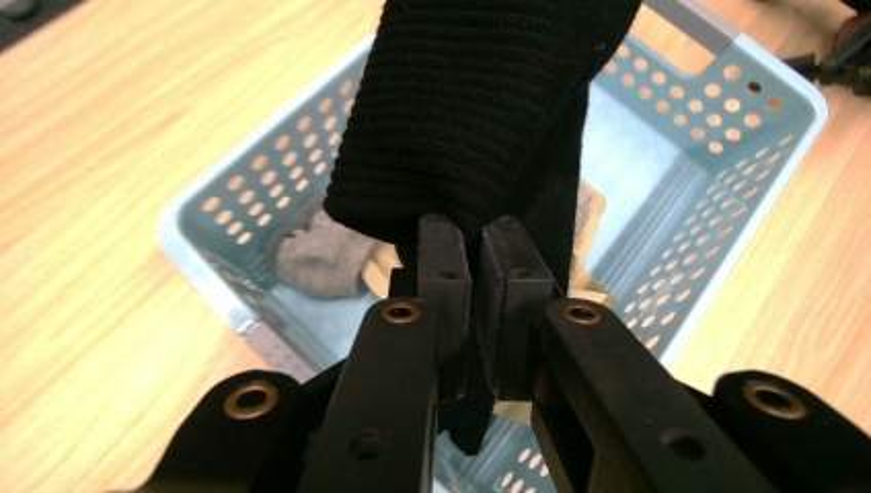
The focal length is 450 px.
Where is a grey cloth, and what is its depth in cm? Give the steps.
Pixel: (321, 253)
Endpoints: (286, 236), (359, 278)
Apparent size = √((359 - 286)² + (278 - 236)²) = 84 px
Real size ≈ 4.8 cm
Distance from the camera = focal length · real size / apparent size = 450 · 4.8 / 84 = 25.7 cm
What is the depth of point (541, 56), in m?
0.097
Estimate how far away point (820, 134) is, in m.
0.346
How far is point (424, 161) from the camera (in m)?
0.103
